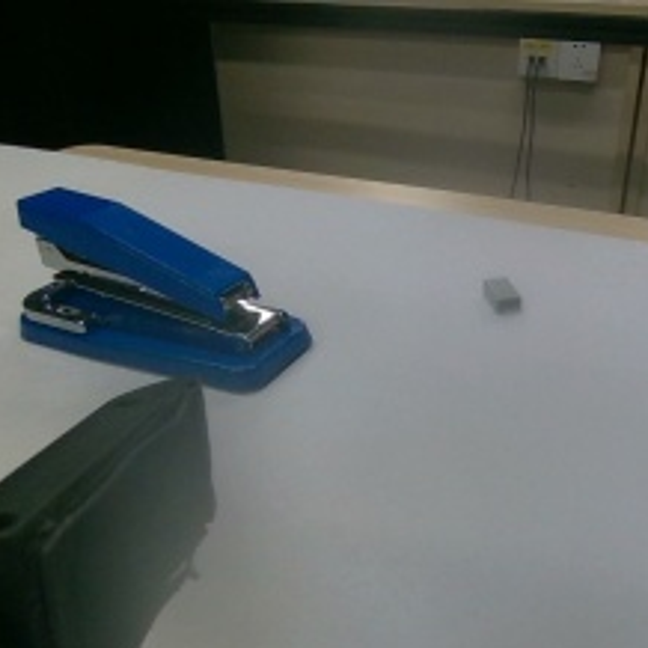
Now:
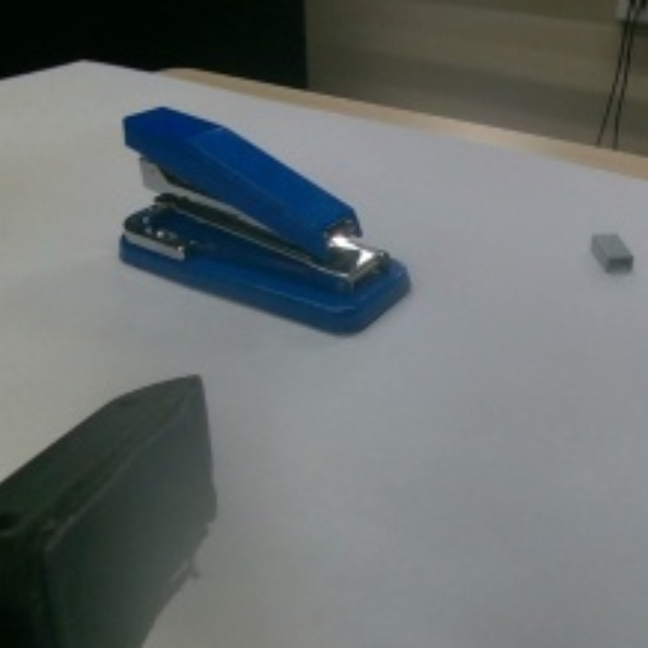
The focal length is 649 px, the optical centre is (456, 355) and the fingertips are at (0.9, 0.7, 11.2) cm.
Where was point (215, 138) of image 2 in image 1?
[110, 214]
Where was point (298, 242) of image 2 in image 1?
[197, 307]
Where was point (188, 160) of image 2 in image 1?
[85, 237]
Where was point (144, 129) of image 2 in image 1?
[38, 210]
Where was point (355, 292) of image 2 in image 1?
[255, 351]
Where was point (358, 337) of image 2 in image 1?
[262, 393]
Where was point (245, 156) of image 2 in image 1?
[140, 229]
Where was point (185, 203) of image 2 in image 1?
[85, 278]
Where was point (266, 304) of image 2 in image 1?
[168, 369]
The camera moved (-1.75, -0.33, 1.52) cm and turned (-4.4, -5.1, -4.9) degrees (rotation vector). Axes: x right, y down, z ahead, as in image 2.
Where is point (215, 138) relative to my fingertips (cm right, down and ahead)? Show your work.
Match in image 1: (110, 214)
Lens distortion: small, but the parallax is too slight for a reliable depth
Depth ≈ 26.6 cm
Right of the camera ≈ -10.0 cm
Down from the camera ≈ -9.0 cm
Offset = (right, down, depth) - fingertips = (-10.0, -9.0, 26.6) - (0.9, 0.7, 11.2) = (-10.9, -9.7, 15.4) cm
Would closing now pinch that exact spot? no
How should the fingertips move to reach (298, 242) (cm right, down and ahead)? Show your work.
Match in image 1: (197, 307)
Lens distortion: small, but the parallax is too slight for a reliable depth
Depth ≈ 25.4 cm
Right of the camera = (x - centre x) × depth / focal length = (298 - 456) × 25.4 / 649 = -6.2 cm
Down from the camera = (y - centre y) × depth / focal length = (242 - 355) × 25.4 / 649 = -4.4 cm
Offset = (right, down, depth) - fingertips = (-6.2, -4.4, 25.4) - (0.9, 0.7, 11.2) = (-7.1, -5.1, 14.2) cm
Would closing now pinch that exact spot? no
